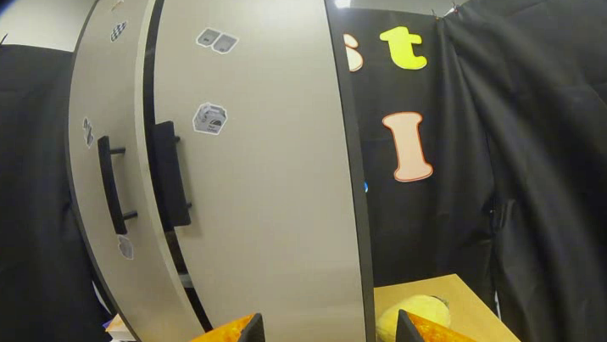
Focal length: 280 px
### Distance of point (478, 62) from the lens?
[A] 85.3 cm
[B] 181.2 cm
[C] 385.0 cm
A

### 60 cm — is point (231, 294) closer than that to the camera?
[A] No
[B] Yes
B

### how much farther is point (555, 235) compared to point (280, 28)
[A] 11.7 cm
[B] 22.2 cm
B

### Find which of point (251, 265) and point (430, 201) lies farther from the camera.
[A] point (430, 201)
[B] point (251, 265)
A

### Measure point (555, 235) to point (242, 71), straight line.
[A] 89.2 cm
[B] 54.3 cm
A

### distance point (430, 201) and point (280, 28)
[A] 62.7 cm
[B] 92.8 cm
B

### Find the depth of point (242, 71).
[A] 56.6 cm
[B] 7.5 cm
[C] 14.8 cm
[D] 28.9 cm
D

